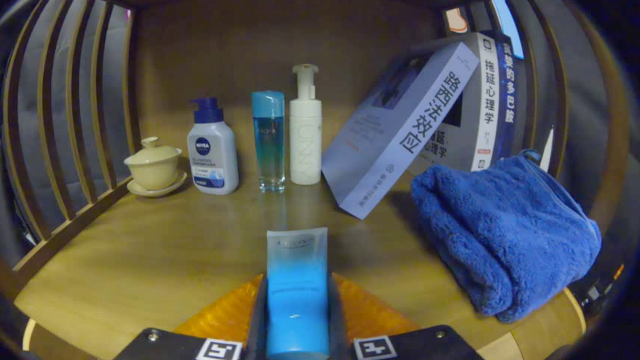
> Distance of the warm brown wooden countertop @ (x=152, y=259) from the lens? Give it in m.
about 0.161 meters
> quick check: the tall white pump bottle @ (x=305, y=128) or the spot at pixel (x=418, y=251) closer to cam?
the spot at pixel (x=418, y=251)
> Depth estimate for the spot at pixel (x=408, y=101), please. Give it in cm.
about 22.9 centimeters
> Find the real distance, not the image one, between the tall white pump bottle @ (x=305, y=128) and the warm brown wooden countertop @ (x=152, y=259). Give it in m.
about 0.247 meters
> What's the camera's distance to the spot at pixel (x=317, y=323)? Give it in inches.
about 3.7 inches
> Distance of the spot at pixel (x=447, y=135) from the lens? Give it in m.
about 0.284 meters
